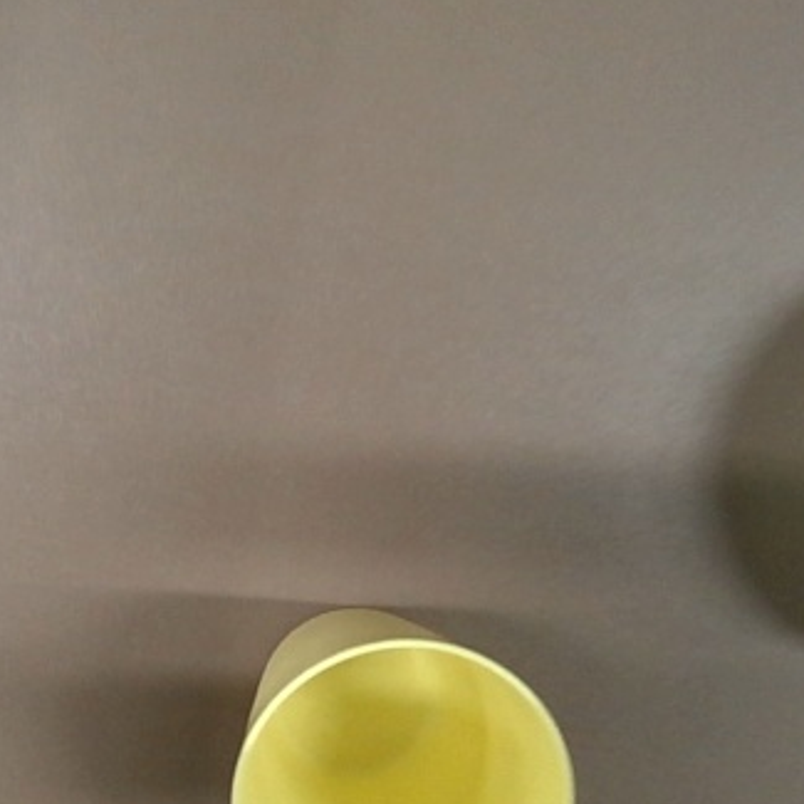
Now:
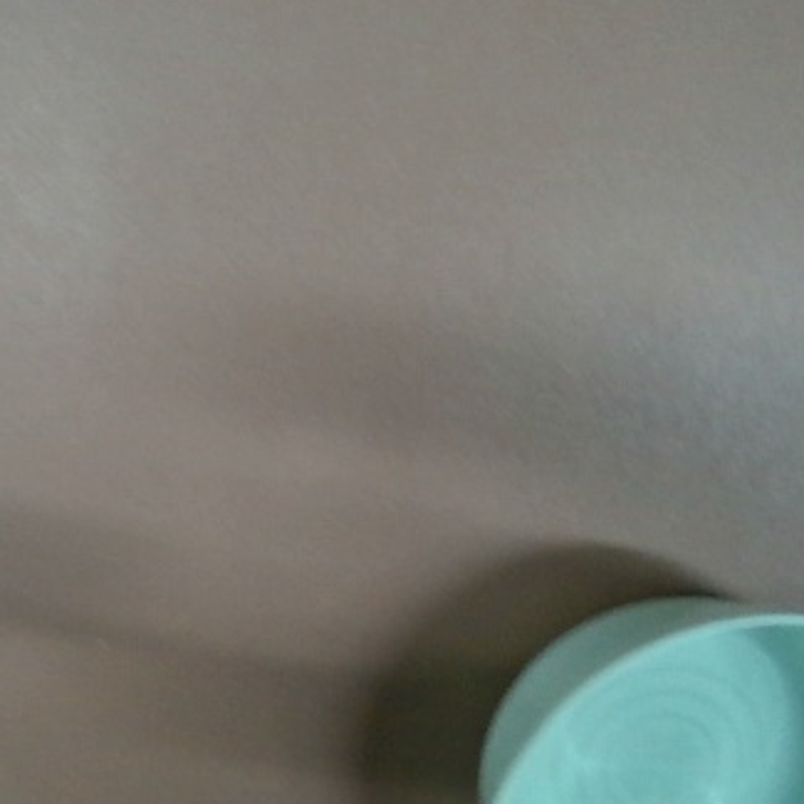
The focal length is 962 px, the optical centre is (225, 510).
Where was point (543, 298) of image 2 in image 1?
out of view
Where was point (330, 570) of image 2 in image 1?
[671, 319]
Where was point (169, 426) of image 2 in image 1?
[524, 211]
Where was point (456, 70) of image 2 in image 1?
out of view
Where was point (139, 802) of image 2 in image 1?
[530, 562]
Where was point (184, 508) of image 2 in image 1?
[543, 281]
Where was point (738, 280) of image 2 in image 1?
out of view
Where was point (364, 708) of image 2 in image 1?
[715, 443]
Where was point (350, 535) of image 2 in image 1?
[684, 286]
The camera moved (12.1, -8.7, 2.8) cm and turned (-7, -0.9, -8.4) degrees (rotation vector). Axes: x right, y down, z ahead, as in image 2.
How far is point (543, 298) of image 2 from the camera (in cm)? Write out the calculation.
In image 1: out of view, so can't triangulate
Estimated depth ≈ 23.1 cm
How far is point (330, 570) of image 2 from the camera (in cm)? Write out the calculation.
In image 1: (671, 319)
Lens distortion: small
With the camera's turn undone = (671, 319) rotated by (7, 0.9, 8.4) degrees = (735, 264)
Shift in x = 735 - 330 = 405 px
Pixels from centre = 735 - 225 = 510 px
Depth = (focal length × move right - pixels from centre × move ahead) / shift = (962 × 12.1 - 510 × 2.8) / 405 = (11640.2 - 1428) / 405 = 10212.2 / 405 = 25.2 cm
